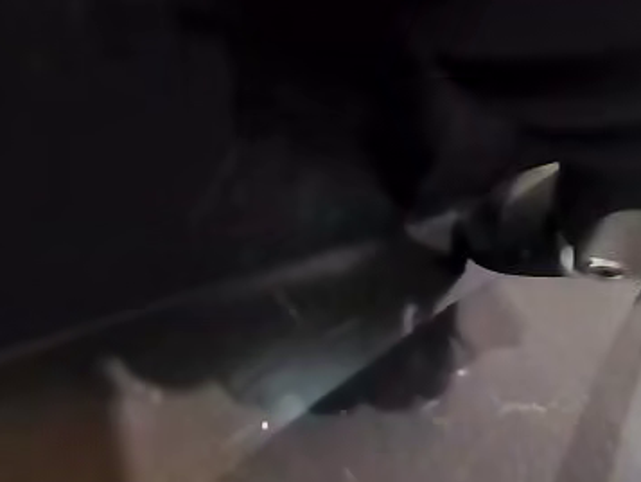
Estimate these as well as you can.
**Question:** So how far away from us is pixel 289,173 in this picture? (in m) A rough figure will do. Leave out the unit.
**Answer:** 0.09

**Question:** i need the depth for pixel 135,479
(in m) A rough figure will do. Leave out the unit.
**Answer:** 0.06

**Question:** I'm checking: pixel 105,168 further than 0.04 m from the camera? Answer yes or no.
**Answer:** yes

